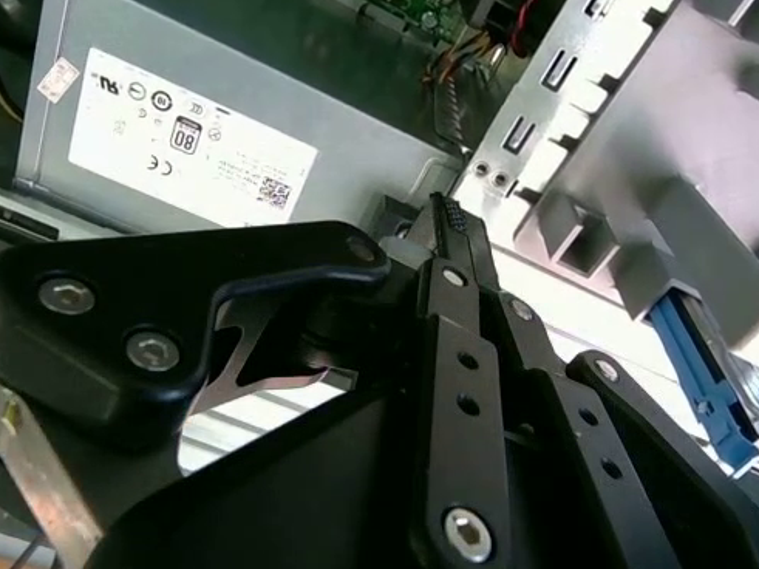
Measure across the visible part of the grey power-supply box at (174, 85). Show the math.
Real span ≈ 14.9 cm
Edge pixels: (30, 90), (421, 78)
Span in the image = √((421 − 30)² + (90 − 78)²) = 391 px
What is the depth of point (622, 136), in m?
0.353
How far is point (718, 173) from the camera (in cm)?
36.2
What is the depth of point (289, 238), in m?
0.107
